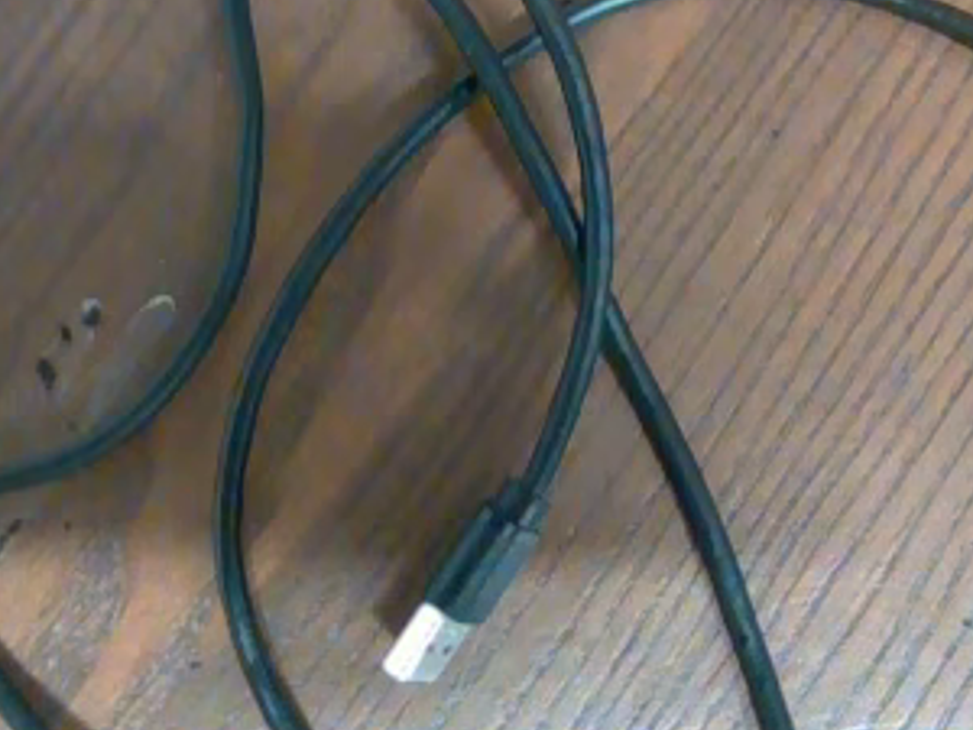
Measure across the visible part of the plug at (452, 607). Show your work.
Actual span ~ 3.4 cm
Edges: (402, 680), (531, 493)
Apparent span = sqrt((531 - 402)**2 + (680 - 493)**2) = 227 px
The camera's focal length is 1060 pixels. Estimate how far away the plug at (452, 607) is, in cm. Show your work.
Depth = focal length * actual span / apparent span = 1060 * 3.4 / 227 = 15.9 cm
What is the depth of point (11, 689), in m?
0.172
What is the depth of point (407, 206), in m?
0.179
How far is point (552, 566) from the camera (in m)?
0.171
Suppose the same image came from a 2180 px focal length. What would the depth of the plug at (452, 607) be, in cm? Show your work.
Depth = focal length * actual span / apparent span = 2180 * 3.4 / 227 = 32.7 cm
